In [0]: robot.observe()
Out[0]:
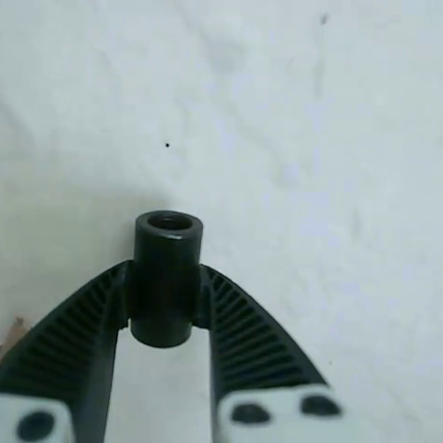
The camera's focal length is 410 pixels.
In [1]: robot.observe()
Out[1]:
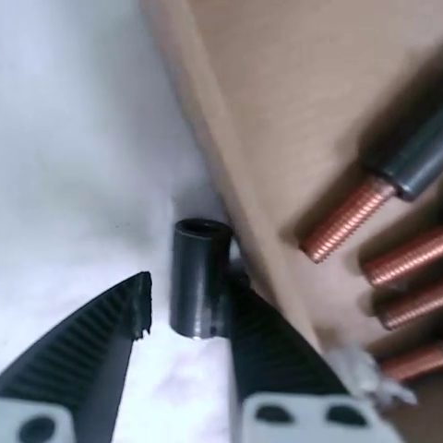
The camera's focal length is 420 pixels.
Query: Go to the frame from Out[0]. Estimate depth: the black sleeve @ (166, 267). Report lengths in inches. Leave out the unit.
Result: 4.4
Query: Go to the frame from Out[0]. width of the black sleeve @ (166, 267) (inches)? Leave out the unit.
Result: 0.8
